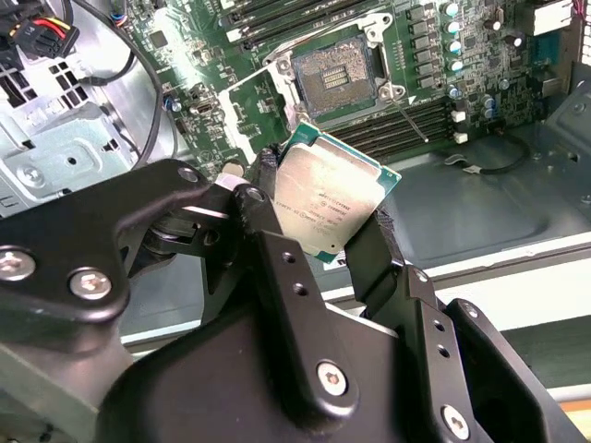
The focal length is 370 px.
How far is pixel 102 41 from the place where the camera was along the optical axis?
0.29 meters

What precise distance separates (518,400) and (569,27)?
0.27 meters

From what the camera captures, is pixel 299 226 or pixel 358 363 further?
pixel 299 226

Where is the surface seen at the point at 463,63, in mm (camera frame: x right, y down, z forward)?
(133, -124, 286)

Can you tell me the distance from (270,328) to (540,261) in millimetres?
198

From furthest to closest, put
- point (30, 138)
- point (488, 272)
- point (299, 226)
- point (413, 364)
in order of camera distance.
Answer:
1. point (30, 138)
2. point (488, 272)
3. point (299, 226)
4. point (413, 364)

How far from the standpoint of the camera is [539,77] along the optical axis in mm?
277

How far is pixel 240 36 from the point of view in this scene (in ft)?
0.87

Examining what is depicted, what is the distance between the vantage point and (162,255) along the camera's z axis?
104 millimetres

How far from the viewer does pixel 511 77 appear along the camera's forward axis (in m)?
0.29

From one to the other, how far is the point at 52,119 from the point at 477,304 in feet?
1.05

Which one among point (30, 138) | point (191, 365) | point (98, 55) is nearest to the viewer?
point (191, 365)

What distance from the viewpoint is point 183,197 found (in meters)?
0.10

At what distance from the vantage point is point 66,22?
0.820 ft

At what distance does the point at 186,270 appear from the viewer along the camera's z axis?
31.1 centimetres

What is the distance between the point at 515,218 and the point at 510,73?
0.424 ft

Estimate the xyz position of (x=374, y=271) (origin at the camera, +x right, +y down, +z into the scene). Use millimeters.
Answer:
(29, 19, 133)

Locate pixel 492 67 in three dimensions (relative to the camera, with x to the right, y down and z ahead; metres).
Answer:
(0.157, -0.120, 0.286)

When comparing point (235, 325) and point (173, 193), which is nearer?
point (235, 325)

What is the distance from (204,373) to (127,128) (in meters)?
0.33

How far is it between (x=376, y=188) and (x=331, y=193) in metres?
0.02

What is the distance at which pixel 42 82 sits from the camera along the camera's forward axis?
0.882 ft

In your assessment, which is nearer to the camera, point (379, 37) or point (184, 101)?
point (379, 37)
